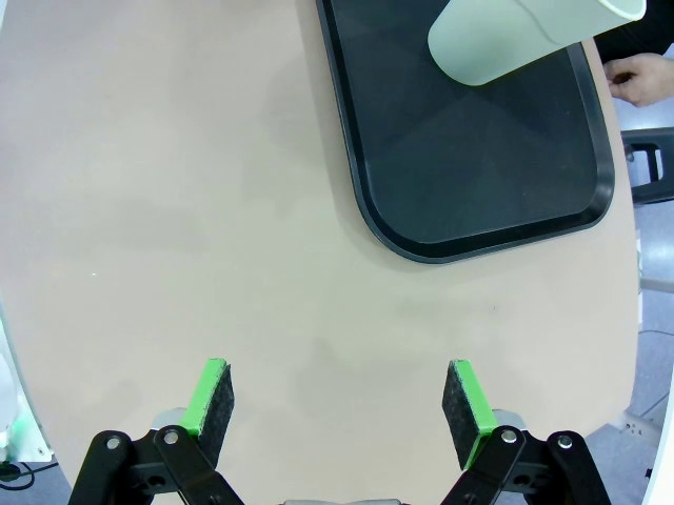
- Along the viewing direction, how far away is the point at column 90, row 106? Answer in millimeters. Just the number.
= 226
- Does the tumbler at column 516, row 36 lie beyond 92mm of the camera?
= Yep
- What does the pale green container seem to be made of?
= It seems to be made of plastic.
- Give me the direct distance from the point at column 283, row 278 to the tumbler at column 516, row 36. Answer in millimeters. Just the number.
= 220
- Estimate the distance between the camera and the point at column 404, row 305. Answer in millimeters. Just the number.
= 281
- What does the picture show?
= A robot gripper with green-backed fingertips faces a beige table holding a dark tray with a pale green cup over it, while a person's hand is visible at the upper right.
